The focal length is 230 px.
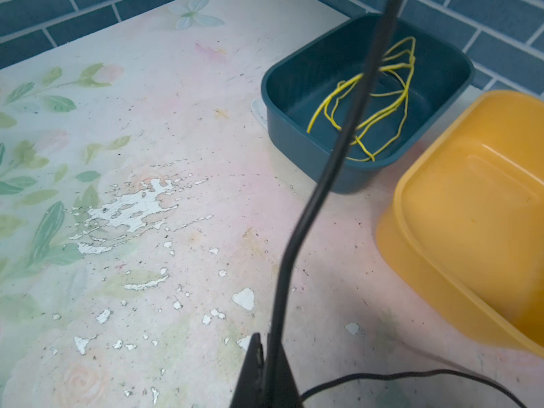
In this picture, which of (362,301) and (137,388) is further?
(362,301)

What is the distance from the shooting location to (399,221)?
0.607 ft

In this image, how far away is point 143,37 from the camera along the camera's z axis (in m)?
0.392

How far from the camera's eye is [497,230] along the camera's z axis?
0.260 m

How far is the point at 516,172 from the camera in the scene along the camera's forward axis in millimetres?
294

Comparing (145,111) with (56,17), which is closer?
(145,111)

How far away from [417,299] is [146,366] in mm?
250

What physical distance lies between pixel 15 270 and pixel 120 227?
99 mm

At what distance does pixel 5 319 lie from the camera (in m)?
0.190

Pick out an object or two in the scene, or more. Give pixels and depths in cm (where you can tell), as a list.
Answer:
- table [142,105]: 31.8 cm
- yellow tray [495,211]: 27.0 cm
- black cable [323,190]
- teal tray [283,134]: 24.9 cm

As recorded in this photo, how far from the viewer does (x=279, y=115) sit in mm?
231

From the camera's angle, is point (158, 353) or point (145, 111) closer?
point (158, 353)

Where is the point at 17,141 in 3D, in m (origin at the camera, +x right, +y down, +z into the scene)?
(-0.320, -0.074, 0.278)

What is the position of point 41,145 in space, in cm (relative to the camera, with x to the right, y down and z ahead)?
(-28.8, -6.8, 27.7)

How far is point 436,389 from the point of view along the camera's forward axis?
0.623 ft

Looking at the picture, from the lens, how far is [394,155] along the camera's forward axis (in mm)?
212

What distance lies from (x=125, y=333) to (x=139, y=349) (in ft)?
0.063

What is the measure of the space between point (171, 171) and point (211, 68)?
0.189m
